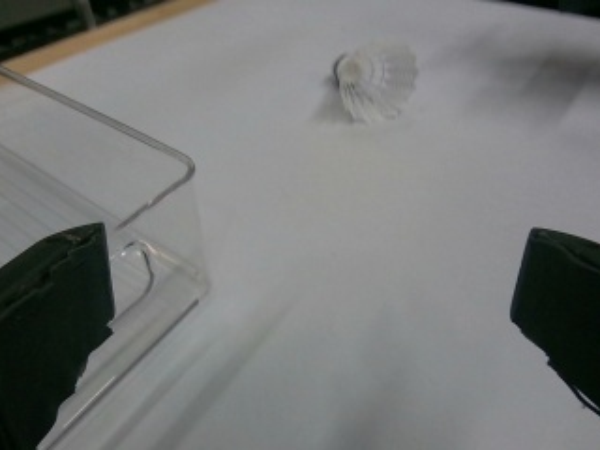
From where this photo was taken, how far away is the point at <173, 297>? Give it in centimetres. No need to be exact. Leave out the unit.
19
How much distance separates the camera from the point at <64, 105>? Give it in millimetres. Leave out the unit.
196
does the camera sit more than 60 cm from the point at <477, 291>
no
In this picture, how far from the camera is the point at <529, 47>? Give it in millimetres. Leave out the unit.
442
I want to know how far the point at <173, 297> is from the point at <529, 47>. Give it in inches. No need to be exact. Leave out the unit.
18
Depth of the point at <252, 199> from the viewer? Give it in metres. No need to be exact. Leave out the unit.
0.26
